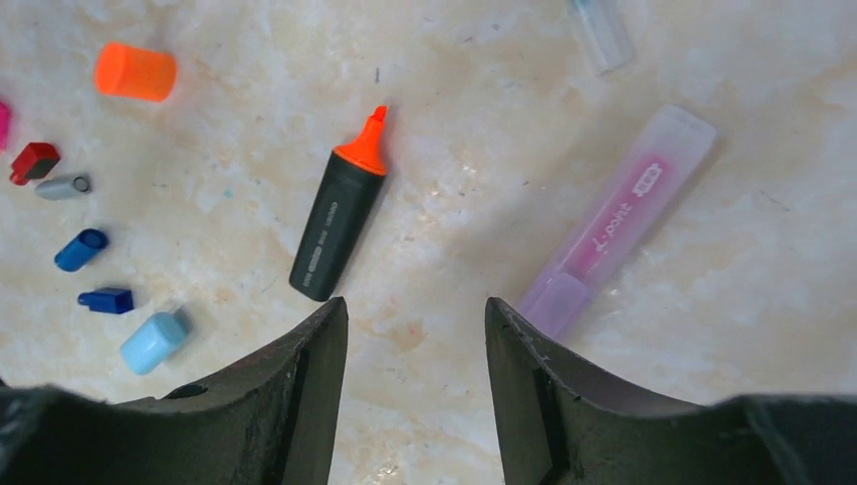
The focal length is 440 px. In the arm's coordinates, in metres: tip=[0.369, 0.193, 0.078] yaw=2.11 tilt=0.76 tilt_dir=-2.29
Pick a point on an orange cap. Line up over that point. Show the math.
Orange cap: at (134, 71)
Going straight down, the gripper lands at: (455, 269)
Offset right in the image ≈ -0.155 m
Offset up in the image ≈ 0.093 m
Image right, in the arm's axes = (cos(yaw), sin(yaw)) = (cos(2.11), sin(2.11)) = (-0.513, 0.858)
Image up, in the arm's axes = (-sin(yaw), cos(yaw)) = (-0.858, -0.513)
Move = offset right × image right + offset up × image up = -0.155 × (-0.513, 0.858) + 0.093 × (-0.858, -0.513) = (0.000, -0.181) m
Goal = tip + move = (0.369, 0.193) + (0.000, -0.181) = (0.369, 0.012) m
Distance to move = √(0.000² + (-0.181)²) = 0.181 m
Lined up before moving (within 0.02 m)? 0.181 ≥ 0.02, so no
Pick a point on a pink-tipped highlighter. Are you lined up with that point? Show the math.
Pink-tipped highlighter: at (673, 143)
Going straight down, the gripper lands at: (455, 269)
Offset right in the image ≈ 0.085 m
Offset up in the image ≈ 0.056 m
Image right, in the arm's axes = (cos(yaw), sin(yaw)) = (cos(2.11), sin(2.11)) = (-0.513, 0.858)
Image up, in the arm's axes = (-sin(yaw), cos(yaw)) = (-0.858, -0.513)
Move = offset right × image right + offset up × image up = 0.085 × (-0.513, 0.858) + 0.056 × (-0.858, -0.513) = (-0.092, 0.044) m
Goal = tip + move = (0.369, 0.193) + (-0.092, 0.044) = (0.277, 0.237) m
Distance to move = √((-0.092)² + 0.044²) = 0.102 m
Lined up (within 0.02 m)? 0.102 ≥ 0.02, so no
